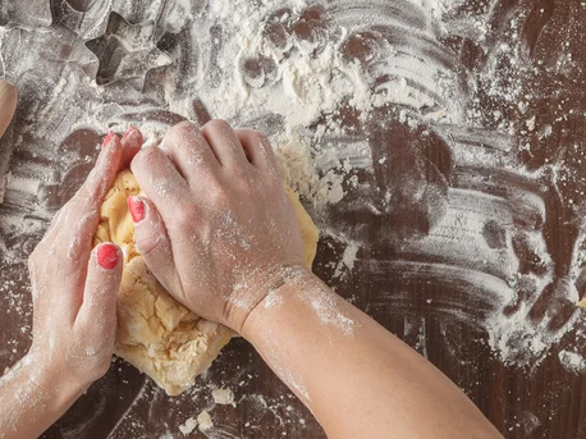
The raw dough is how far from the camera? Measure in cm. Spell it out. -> Sixty-five centimetres
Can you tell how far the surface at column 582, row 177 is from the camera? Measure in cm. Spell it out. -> Seventy-two centimetres
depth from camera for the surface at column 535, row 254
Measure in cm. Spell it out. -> Seventy-one centimetres
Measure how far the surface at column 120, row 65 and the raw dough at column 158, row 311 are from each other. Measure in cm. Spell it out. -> Eighteen centimetres
